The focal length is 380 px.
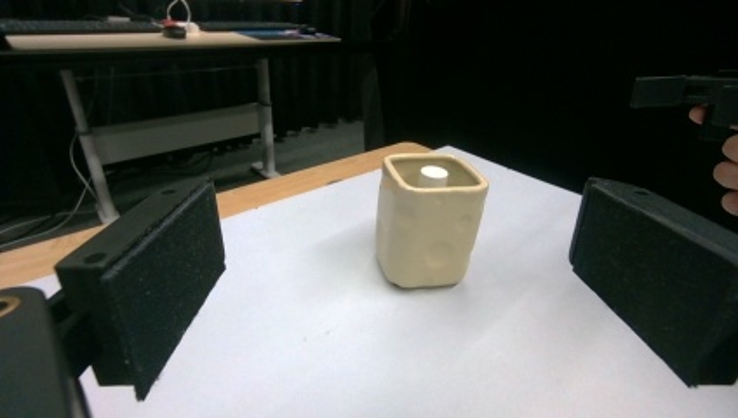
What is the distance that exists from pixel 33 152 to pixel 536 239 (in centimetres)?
176.6

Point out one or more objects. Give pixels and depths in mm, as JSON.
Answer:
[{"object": "cup", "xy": [430, 220], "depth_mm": 317}]

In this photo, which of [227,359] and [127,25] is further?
[127,25]

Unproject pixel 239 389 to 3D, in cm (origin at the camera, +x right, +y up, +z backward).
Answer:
(-9.0, -12.5, -26.1)

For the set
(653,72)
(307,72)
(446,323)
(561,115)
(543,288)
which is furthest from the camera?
(307,72)

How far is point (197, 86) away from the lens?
6.661ft

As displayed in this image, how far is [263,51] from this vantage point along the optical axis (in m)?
1.209

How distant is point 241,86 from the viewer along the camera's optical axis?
2.211 metres

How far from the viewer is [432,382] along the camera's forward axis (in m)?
0.275

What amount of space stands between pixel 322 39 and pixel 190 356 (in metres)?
1.393

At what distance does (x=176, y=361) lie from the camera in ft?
0.909

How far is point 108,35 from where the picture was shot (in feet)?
3.926

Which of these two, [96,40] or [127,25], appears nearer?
[96,40]

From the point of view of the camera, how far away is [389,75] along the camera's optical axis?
157.4 centimetres

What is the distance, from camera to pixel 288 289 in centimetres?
35.2

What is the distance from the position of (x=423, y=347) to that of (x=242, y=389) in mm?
138

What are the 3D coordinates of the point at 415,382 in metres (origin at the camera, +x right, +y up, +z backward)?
(0.033, -0.126, -0.274)

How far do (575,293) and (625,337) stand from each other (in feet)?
0.189
